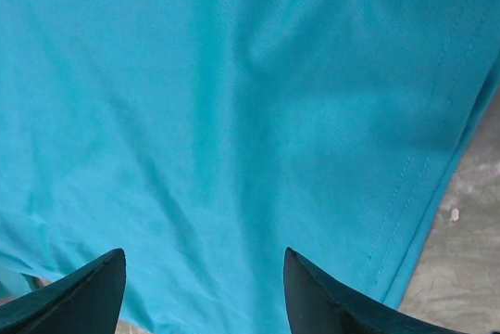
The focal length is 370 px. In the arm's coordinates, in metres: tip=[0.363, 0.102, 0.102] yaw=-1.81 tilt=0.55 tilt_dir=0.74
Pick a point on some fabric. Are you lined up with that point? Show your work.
Fabric: pixel (203, 133)
Spot straight below the gripper: (274, 171)
Error right in the picture ≈ -0.047 m
Error up in the picture ≈ 0.016 m
Picture right, in the arm's axes = (cos(yaw), sin(yaw)) = (cos(-1.81), sin(-1.81)) = (-0.237, -0.972)
Picture up, in the arm's axes = (-sin(yaw), cos(yaw)) = (0.972, -0.237)
Move = error right × picture right + error up × picture up = -0.047 × (-0.237, -0.972) + 0.016 × (0.972, -0.237) = (0.027, 0.042) m
Target = tip + move = (0.363, 0.102) + (0.027, 0.042) = (0.390, 0.144) m
Length of the move = √(0.027² + 0.042²) = 0.050 m
Lined up (within 0.02 m)? 0.050 ≥ 0.02, so no
